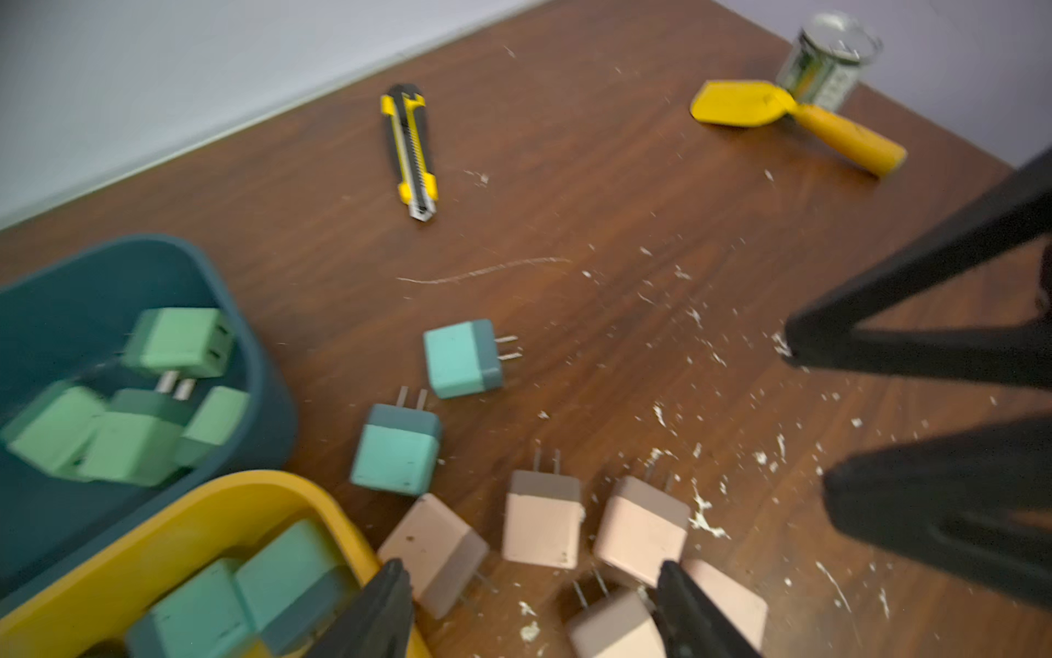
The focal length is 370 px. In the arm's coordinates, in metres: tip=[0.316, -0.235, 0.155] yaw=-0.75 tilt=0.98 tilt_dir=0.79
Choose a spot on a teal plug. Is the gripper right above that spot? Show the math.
Teal plug: at (396, 458)
Where the gripper would land: (517, 573)
Gap right in the image ≈ -0.070 m
Gap up in the image ≈ 0.053 m
Image right, in the arm's axes = (cos(yaw), sin(yaw)) = (cos(-0.75), sin(-0.75)) = (0.732, -0.682)
Image up, in the arm's axes = (-sin(yaw), cos(yaw)) = (0.682, 0.732)
Move = gap right · image right + gap up · image up = -0.070 · (0.732, -0.682) + 0.053 · (0.682, 0.732) = (-0.015, 0.087) m
Goal = tip + move = (0.316, -0.235) + (-0.015, 0.087) = (0.301, -0.148) m
Length of the move = √((-0.015)² + 0.087²) = 0.088 m
Lined up (within 0.02 m)? 0.088 ≥ 0.02, so no
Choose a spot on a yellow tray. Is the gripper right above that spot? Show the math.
Yellow tray: at (228, 517)
Where the gripper would land: (517, 573)
Gap right in the image ≈ -0.142 m
Gap up in the image ≈ 0.022 m
Image right, in the arm's axes = (cos(yaw), sin(yaw)) = (cos(-0.75), sin(-0.75)) = (0.732, -0.682)
Image up, in the arm's axes = (-sin(yaw), cos(yaw)) = (0.682, 0.732)
Move = gap right · image right + gap up · image up = -0.142 · (0.732, -0.682) + 0.022 · (0.682, 0.732) = (-0.089, 0.113) m
Goal = tip + move = (0.316, -0.235) + (-0.089, 0.113) = (0.227, -0.122) m
Length of the move = √((-0.089)² + 0.113²) = 0.144 m
Lined up (within 0.02 m)? 0.144 ≥ 0.02, so no
